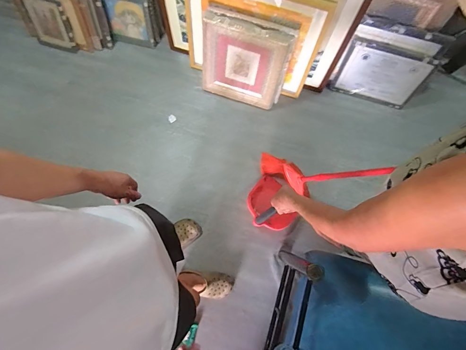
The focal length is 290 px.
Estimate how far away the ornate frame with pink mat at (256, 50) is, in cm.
130.5
